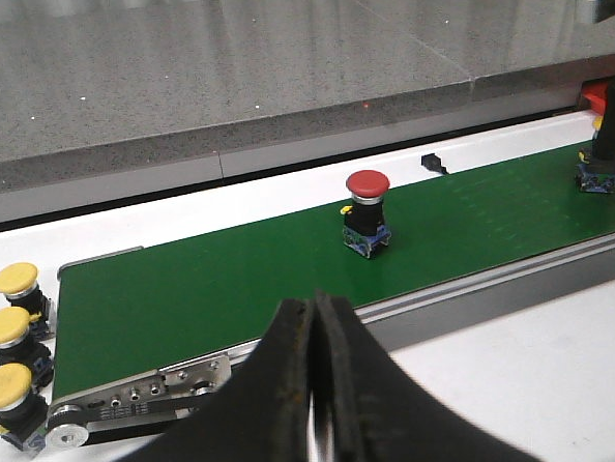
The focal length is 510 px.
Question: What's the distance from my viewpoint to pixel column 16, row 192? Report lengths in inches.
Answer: Roughly 24.9 inches.

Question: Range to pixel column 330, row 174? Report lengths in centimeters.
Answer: Its depth is about 72.5 centimeters.

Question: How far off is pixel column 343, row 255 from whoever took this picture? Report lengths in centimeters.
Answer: Maybe 48.0 centimeters.

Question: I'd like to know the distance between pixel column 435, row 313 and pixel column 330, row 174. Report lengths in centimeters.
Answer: ~31.4 centimeters

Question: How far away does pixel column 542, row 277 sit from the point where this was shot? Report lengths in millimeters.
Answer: It's about 499 millimeters away.

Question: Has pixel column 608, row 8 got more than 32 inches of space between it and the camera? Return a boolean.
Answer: false

